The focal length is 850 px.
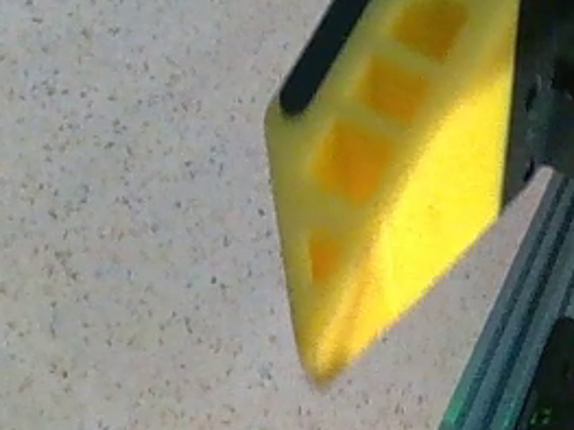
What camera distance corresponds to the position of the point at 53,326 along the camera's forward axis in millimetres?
323

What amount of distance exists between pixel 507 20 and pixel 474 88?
12 millimetres

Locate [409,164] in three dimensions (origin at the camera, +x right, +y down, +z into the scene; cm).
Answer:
(1.7, -0.7, 12.0)

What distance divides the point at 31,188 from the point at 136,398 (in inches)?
3.47

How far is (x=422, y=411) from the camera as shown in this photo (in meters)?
0.45

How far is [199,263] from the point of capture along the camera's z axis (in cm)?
37.6

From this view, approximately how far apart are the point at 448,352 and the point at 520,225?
14.2 cm

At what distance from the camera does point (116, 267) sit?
0.35 metres

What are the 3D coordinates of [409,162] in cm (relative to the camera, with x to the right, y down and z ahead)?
(1.7, -0.7, 12.0)

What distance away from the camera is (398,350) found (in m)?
0.45

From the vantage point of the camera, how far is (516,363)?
521mm

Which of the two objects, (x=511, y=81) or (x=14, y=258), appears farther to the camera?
(x=14, y=258)

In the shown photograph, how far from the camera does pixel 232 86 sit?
0.42 meters

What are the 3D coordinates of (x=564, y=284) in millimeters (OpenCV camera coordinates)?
(200, 50, 593)

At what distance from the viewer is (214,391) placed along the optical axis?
361mm

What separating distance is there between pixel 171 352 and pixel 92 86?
0.375 feet

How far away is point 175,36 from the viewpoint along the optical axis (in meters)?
0.41

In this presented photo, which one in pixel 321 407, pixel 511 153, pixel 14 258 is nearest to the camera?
pixel 511 153

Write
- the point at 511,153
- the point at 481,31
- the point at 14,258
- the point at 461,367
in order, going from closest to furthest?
the point at 481,31 → the point at 511,153 → the point at 14,258 → the point at 461,367

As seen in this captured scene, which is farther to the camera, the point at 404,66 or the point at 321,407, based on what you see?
the point at 321,407

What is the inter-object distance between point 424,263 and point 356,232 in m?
0.03

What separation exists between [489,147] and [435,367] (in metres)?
0.34

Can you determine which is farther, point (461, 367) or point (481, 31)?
point (461, 367)
